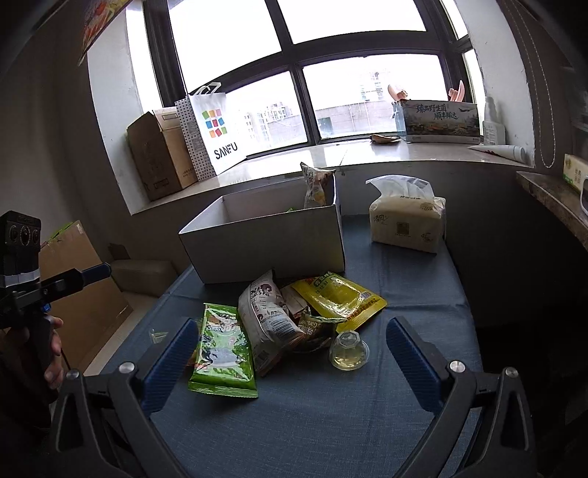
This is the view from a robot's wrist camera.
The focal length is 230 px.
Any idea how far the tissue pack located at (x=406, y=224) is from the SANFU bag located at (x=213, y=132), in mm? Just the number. 905
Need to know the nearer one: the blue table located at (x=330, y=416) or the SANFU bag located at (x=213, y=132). blue table
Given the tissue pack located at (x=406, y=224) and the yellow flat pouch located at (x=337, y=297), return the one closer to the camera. yellow flat pouch
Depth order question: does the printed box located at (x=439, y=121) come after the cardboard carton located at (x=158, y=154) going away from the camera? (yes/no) no
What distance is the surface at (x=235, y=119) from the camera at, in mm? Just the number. 1024
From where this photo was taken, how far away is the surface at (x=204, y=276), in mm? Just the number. 432
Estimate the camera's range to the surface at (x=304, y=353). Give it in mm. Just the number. 256
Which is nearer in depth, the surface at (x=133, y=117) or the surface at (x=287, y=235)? surface at (x=287, y=235)
